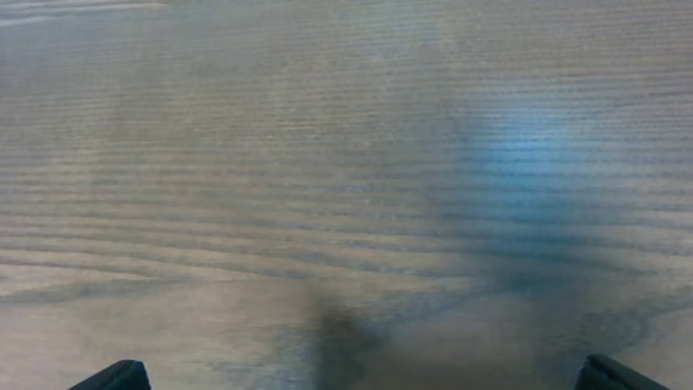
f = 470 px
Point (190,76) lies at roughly 263mm from the camera.
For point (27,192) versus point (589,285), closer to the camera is point (589,285).
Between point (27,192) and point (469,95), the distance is 231mm.
